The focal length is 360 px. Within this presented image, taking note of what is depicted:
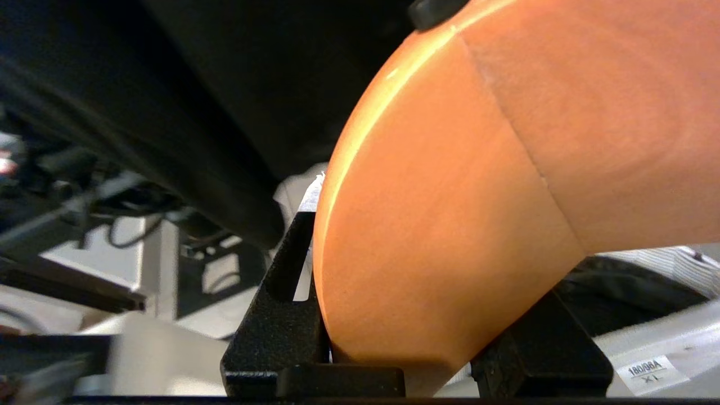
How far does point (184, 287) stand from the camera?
0.59m

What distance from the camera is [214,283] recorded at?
1.848 feet

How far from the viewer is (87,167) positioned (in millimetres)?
419

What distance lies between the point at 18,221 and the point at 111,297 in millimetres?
987

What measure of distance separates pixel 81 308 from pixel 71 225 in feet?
3.41

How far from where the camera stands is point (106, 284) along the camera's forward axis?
122.3 centimetres

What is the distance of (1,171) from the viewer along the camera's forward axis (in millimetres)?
384

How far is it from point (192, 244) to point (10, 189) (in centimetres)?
25.8

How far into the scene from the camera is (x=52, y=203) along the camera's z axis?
426 millimetres

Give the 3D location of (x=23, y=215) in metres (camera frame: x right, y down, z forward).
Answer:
(-0.404, 0.007, 0.426)

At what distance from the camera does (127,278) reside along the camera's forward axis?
125.8cm

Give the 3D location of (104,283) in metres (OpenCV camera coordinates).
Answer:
(-0.876, 0.254, 1.219)

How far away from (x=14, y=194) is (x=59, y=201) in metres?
0.04

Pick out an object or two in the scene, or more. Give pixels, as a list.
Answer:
- hanger [449,214]

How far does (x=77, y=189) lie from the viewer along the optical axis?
1.400 feet
